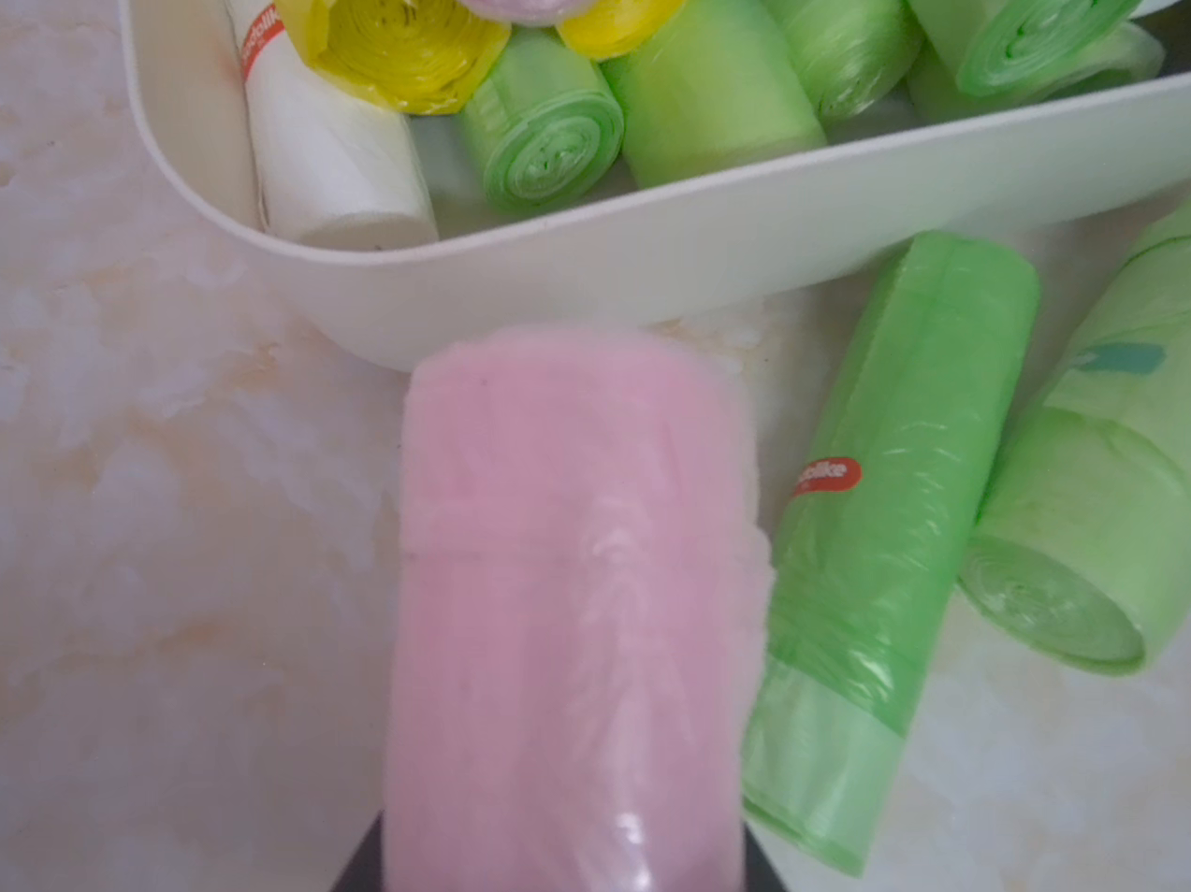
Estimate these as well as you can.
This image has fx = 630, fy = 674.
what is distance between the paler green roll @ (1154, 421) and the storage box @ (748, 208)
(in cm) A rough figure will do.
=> ~11cm.
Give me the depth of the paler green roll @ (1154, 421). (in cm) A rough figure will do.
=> ~14cm.
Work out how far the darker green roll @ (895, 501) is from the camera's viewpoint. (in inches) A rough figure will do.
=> ~6in.
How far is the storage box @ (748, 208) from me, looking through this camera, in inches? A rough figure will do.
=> ~5in.
